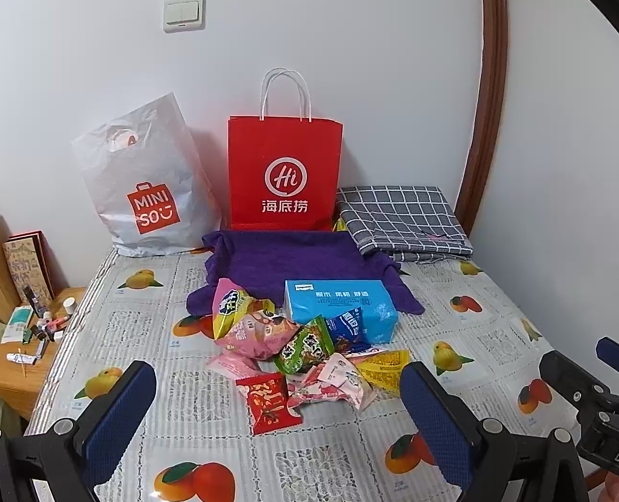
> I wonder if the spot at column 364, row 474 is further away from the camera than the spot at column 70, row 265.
No.
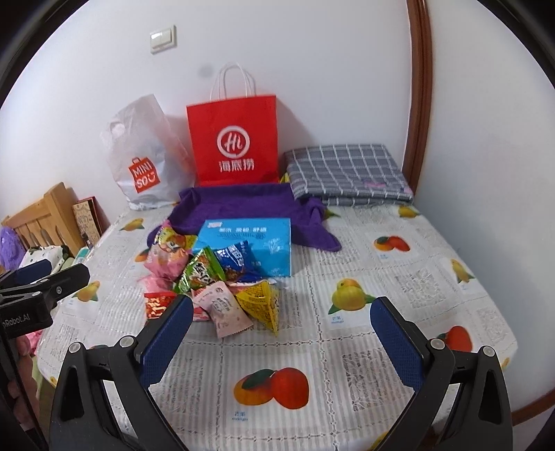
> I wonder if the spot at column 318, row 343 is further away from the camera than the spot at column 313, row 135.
No.
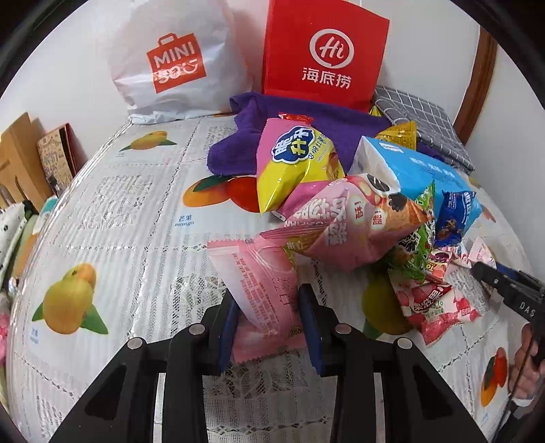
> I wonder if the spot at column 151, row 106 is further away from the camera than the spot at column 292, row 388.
Yes.
